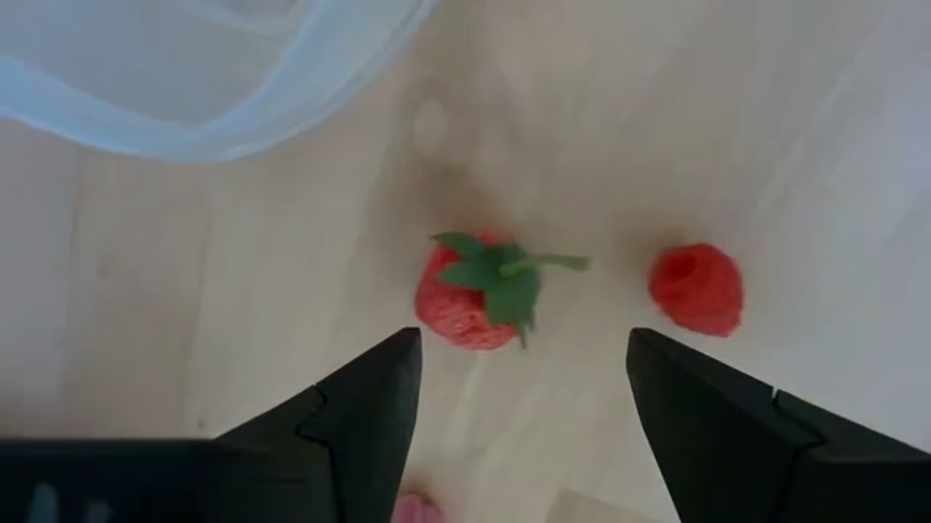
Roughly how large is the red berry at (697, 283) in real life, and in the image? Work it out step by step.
Physical size ≈ 2.3 cm
Edge pixels: (688, 328), (705, 244)
Apparent size = √((705 − 688)² + (328 − 244)²) = 86 px
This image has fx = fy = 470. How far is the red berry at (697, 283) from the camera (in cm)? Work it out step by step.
Distance from the camera = focal length × physical size ÷ apparent size = 470 × 2.3 ÷ 86 = 12.6 cm
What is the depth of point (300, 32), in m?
0.131
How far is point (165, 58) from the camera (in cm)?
13.8
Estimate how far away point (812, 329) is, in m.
0.141
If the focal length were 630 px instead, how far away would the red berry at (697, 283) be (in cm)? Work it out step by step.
Distance from the camera = focal length × physical size ÷ apparent size = 630 × 2.3 ÷ 86 = 16.8 cm
